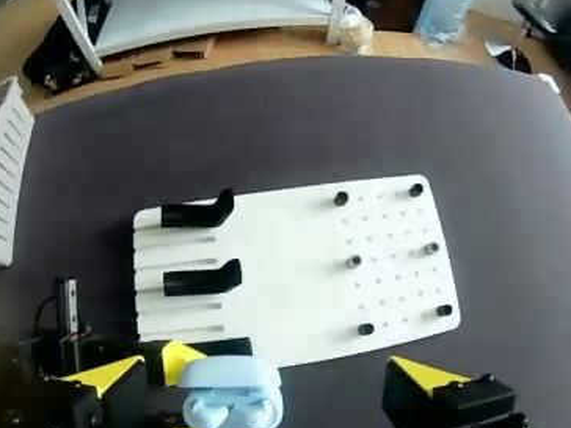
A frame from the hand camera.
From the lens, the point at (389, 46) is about 1.44 metres away.
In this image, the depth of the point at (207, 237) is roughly 0.30 metres.
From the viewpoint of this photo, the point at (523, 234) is 0.32 metres away.
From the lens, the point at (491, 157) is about 0.35 metres away.
